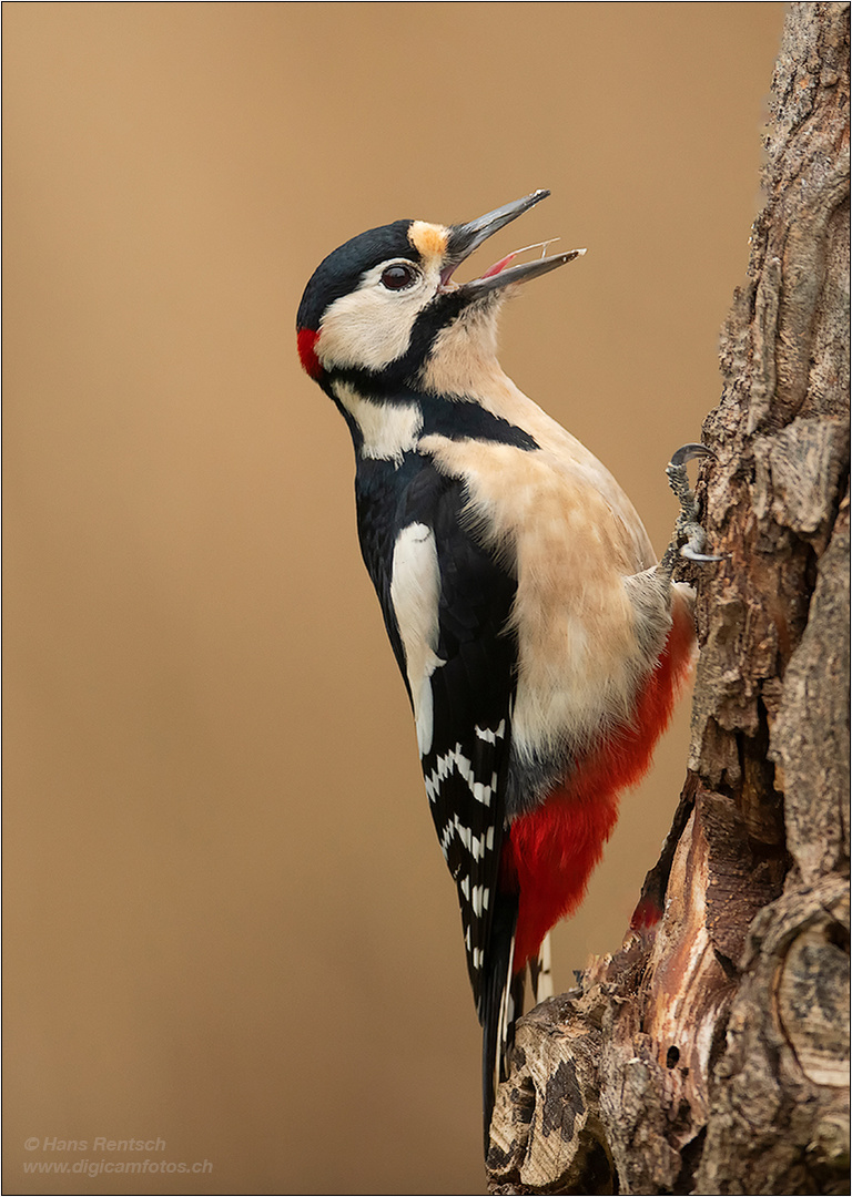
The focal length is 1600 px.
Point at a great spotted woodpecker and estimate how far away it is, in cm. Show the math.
Pixel: (498, 585)
Edge pixels: (419, 226), (484, 1117)
Span in the image = sqrt((484 - 419)**2 + (1117 - 226)**2) = 893 px
Real span ~ 18.8 cm
Depth = focal length * real span / span in the image = 1600 * 18.8 / 893 = 33.7 cm
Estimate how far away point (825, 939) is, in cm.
24.1
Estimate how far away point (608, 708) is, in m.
0.326
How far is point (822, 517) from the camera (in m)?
0.255
